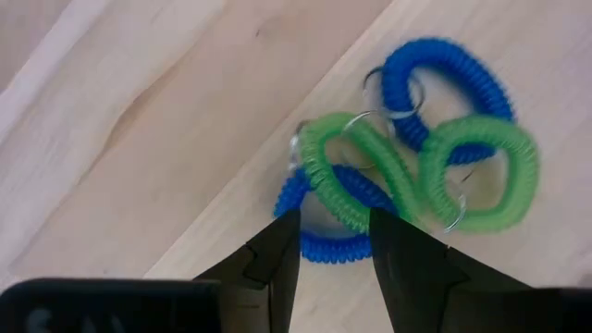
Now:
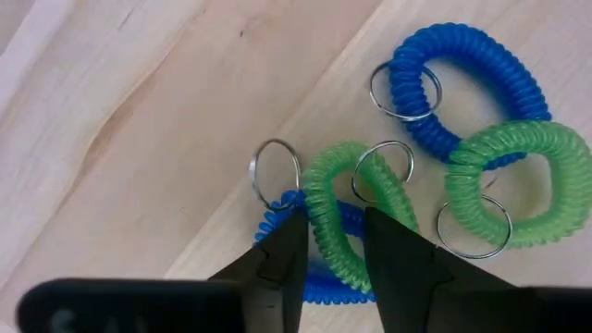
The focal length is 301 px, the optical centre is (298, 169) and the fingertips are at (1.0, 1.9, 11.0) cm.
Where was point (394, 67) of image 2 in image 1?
[385, 72]
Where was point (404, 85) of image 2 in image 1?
[393, 88]
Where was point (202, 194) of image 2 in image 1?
[215, 171]
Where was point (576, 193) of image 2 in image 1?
[522, 186]
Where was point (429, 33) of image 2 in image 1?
[416, 46]
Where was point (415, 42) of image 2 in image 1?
[404, 52]
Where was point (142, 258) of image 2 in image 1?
[155, 228]
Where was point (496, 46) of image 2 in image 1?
[472, 59]
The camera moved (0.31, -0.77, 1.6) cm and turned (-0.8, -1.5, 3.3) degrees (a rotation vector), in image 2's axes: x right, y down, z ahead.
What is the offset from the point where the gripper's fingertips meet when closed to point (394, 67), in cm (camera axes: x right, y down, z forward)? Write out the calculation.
Match in image 1: (385, 72)
Lens distortion: small
Corrected for the turn = (385, 72) rotated by (0.8, 1.5, -3.3) degrees = (388, 61)
Parallax in x = 388 - 394 = -6 px, too small to triangulate
Estimated depth: about 10.1 cm
Right of the camera = (x - centre x) * depth / focal length = (394 - 298) * 10.1 / 301 = 3.2 cm
Down from the camera = (y - centre y) * depth / focal length = (67 - 169) * 10.1 / 301 = -3.4 cm
From the fingertips = (right, down, depth) - fingertips = (3.2, -3.4, 10.1) - (1.0, 1.9, 11.0) = (2.2, -5.3, -0.9) cm
Is that point where the fingertips would close? no
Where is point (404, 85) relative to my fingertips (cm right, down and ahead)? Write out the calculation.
Match in image 1: (393, 88)
Lens distortion: small
Corrected for the turn = (393, 88) rotated by (0.8, 1.5, -3.3) degrees = (397, 77)
Parallax in y = 77 - 85 = -8 px, too small to triangulate
Estimated depth: about 10.0 cm
Right of the camera = (x - centre x) * depth / focal length = (404 - 298) * 10.0 / 301 = 3.5 cm
Down from the camera = (y - centre y) * depth / focal length = (85 - 169) * 10.0 / 301 = -2.8 cm
From the fingertips = (right, down, depth) - fingertips = (3.5, -2.8, 10.0) - (1.0, 1.9, 11.0) = (2.5, -4.7, -1.0) cm
Is that point where the fingertips would close? no
